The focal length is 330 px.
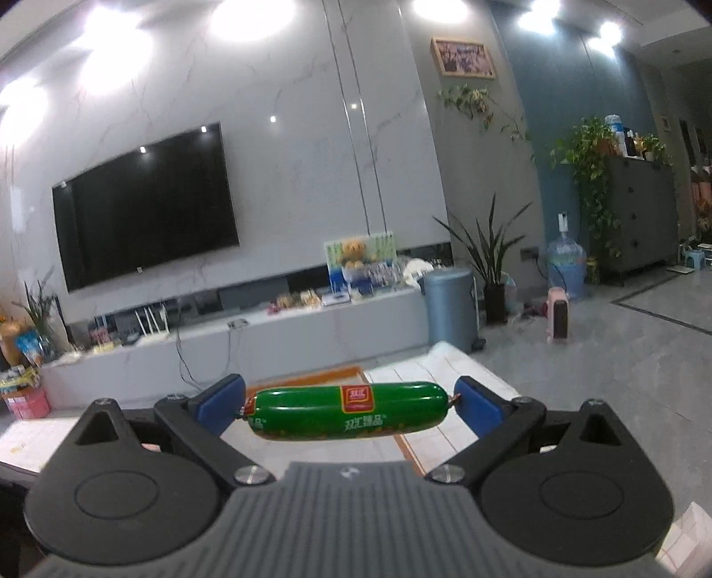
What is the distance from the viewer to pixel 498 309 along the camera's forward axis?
1734 millimetres

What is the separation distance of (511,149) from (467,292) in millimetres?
1118

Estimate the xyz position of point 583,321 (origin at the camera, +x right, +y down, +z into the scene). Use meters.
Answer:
(1.247, 0.118, 1.490)

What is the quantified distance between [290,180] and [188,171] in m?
0.55

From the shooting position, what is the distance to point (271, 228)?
169.4 centimetres

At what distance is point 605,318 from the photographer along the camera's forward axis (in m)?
1.45

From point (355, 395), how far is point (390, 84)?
199.6 cm

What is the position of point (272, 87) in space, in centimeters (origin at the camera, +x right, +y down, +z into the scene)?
(-44.2, -117.1, 153.5)

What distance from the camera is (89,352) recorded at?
149.9 centimetres

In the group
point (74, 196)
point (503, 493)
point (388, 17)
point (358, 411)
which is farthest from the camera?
point (388, 17)

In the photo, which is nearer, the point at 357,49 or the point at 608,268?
the point at 357,49

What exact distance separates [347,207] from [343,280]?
15.43 inches

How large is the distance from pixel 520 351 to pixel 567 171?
1439mm

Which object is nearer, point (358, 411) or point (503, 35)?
point (358, 411)

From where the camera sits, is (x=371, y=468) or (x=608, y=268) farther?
(x=608, y=268)

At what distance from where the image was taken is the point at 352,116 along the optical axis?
5.379 feet

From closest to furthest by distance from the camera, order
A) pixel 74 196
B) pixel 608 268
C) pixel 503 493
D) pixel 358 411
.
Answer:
pixel 503 493, pixel 358 411, pixel 74 196, pixel 608 268

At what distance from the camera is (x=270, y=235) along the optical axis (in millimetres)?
1701

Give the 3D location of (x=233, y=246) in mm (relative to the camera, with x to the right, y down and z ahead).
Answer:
(-598, -268, 1590)

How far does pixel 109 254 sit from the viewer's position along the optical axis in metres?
1.47

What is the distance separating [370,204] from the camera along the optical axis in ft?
5.75

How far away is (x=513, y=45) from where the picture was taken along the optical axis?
5.448ft

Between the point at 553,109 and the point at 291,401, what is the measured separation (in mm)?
2624
